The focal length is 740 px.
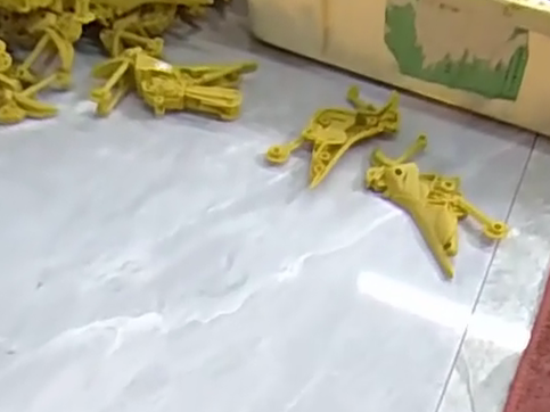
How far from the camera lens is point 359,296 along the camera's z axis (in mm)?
387

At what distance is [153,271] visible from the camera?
0.400 metres

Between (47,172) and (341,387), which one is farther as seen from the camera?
(47,172)

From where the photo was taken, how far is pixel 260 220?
426mm

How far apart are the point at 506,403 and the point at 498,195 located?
145 millimetres

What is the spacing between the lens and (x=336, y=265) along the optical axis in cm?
40.2

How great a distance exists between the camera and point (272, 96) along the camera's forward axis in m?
0.511

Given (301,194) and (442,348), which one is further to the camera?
(301,194)

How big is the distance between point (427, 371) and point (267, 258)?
0.349 feet

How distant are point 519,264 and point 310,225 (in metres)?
0.118

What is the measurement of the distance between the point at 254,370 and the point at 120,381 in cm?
6.3

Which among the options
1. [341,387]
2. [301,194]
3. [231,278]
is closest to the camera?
[341,387]

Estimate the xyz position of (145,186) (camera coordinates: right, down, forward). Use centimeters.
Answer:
(-7.8, -1.2, 44.8)

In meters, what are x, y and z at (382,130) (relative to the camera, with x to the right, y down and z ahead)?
(0.068, -0.048, 0.470)

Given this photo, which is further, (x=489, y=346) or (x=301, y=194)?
(x=301, y=194)

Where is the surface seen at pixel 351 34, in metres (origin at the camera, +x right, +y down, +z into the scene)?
(0.052, -0.117, 0.505)

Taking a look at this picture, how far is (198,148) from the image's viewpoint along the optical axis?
47.4 cm

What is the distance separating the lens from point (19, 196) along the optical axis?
1.440 feet

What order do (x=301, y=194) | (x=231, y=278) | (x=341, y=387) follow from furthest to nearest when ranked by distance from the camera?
(x=301, y=194)
(x=231, y=278)
(x=341, y=387)

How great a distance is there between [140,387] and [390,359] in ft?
0.393

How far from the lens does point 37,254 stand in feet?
1.336

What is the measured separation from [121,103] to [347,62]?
159mm

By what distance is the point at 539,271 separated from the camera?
39.6 centimetres
